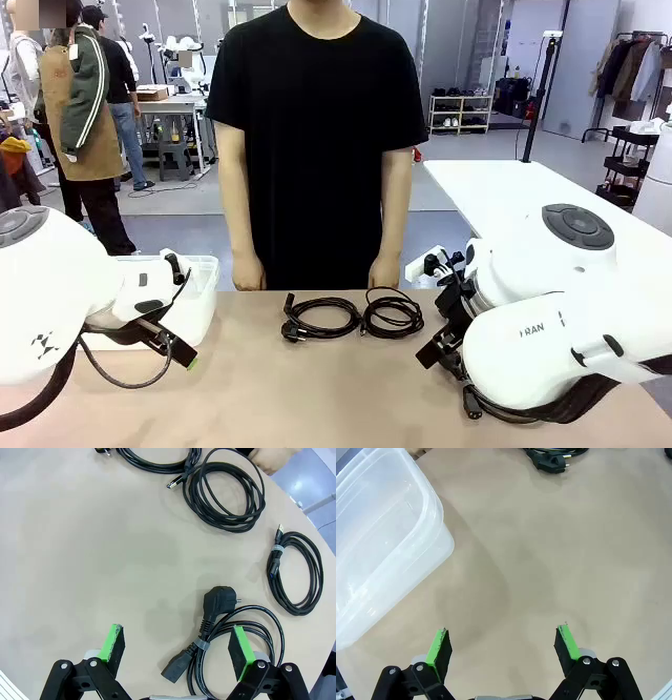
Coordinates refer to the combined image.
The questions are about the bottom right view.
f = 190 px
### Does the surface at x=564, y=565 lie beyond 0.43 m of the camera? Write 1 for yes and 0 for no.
0

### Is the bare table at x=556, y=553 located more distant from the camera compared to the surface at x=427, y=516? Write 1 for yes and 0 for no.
1

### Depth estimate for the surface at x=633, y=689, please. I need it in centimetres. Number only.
6

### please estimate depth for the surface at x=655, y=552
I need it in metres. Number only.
0.23

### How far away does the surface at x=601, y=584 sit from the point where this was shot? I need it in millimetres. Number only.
232

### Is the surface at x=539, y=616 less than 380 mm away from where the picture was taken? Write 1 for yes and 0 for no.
1

